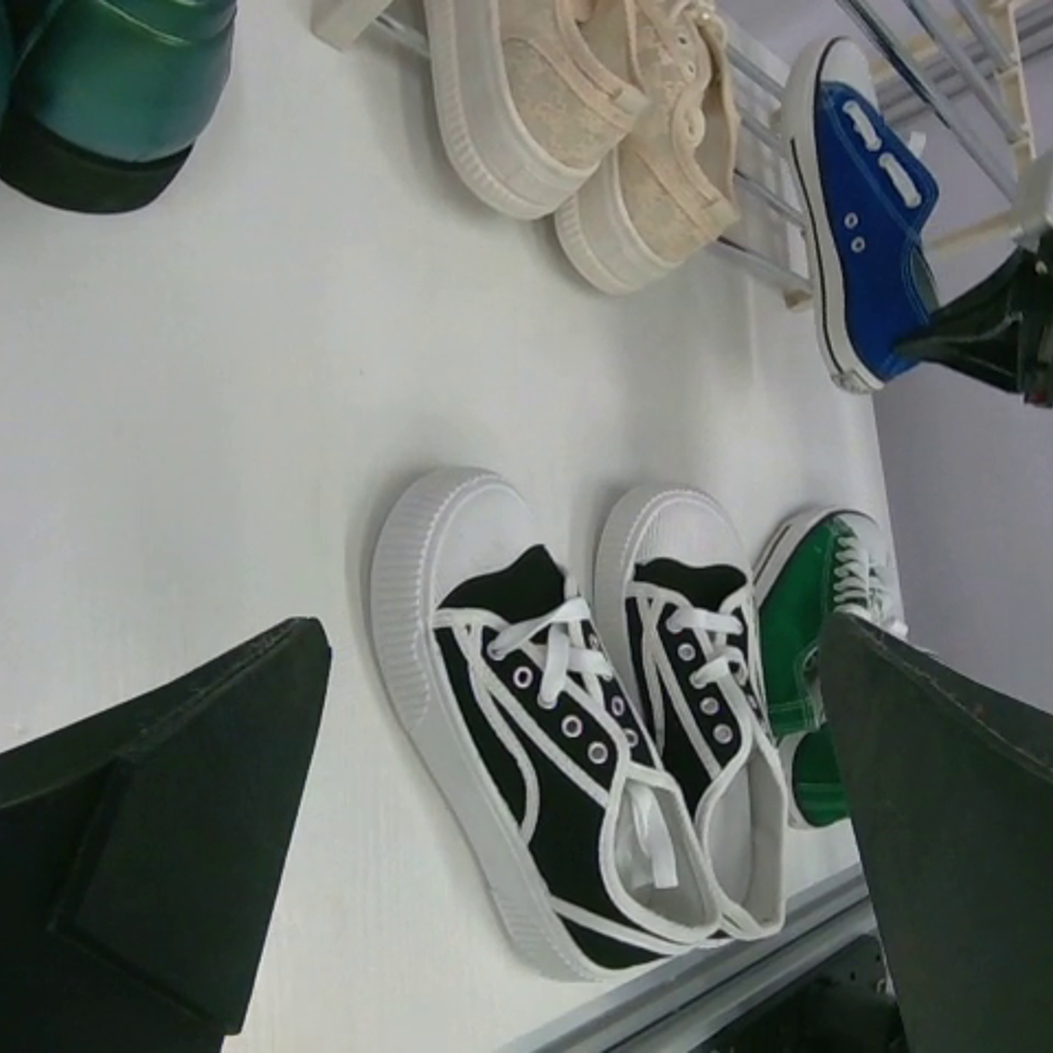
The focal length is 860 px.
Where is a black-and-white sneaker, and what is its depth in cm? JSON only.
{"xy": [525, 729], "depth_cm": 35.9}
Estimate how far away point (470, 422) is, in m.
0.438
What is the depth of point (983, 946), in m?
0.089
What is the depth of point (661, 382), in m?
0.563
